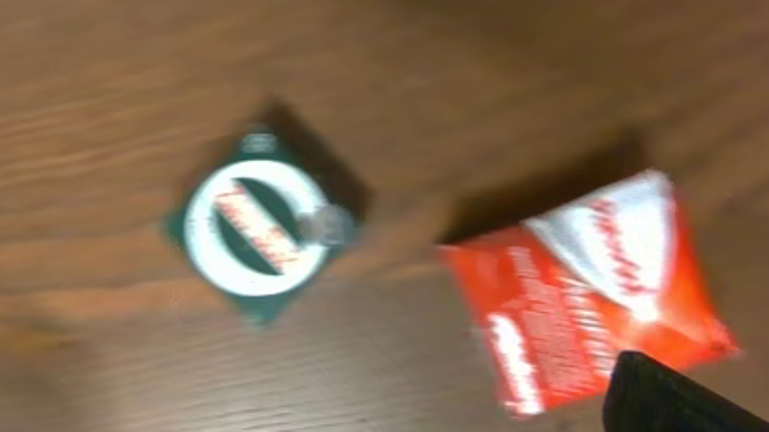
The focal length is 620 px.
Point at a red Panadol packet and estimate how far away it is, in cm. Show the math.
Location: (582, 280)
Edges: (486, 338), (696, 259)
Apparent size = √((696 − 486)² + (338 − 259)²) = 224 px
True size ≈ 8.2 cm
Depth = focal length × true size / apparent size = 620 × 8.2 / 224 = 22.7 cm
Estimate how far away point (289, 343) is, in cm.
28.0
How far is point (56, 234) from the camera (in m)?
0.301
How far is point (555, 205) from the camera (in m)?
0.266
